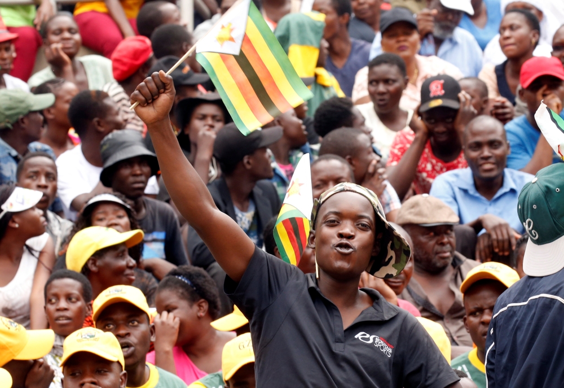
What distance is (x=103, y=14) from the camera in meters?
19.2

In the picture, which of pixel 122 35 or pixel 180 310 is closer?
pixel 180 310

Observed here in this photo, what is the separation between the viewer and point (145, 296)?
12.2 metres

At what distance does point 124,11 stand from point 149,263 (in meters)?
7.38

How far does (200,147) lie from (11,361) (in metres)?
6.10

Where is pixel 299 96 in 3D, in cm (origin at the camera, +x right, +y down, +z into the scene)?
(7, -41, 730)

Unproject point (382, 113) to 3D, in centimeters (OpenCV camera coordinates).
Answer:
(100, -80, 1714)

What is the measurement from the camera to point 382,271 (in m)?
7.07

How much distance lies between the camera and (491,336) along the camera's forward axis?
6852 mm

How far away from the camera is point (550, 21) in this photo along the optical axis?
814 inches

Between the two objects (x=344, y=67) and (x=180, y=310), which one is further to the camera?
(x=344, y=67)

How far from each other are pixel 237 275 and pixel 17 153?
8.58 metres

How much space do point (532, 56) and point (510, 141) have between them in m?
2.76

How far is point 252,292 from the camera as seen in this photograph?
20.5ft

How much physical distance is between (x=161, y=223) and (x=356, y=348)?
7.52m

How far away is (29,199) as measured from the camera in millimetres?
12234

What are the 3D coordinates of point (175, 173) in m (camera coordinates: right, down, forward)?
(-0.39, -0.07, 6.20)

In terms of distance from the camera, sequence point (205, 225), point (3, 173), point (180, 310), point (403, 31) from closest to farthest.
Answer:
point (205, 225), point (180, 310), point (3, 173), point (403, 31)

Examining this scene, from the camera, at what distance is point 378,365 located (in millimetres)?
6199

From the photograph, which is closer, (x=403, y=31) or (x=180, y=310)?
(x=180, y=310)

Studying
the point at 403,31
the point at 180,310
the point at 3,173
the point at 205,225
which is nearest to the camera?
the point at 205,225

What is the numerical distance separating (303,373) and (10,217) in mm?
6378

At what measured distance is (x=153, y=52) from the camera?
18.0 m
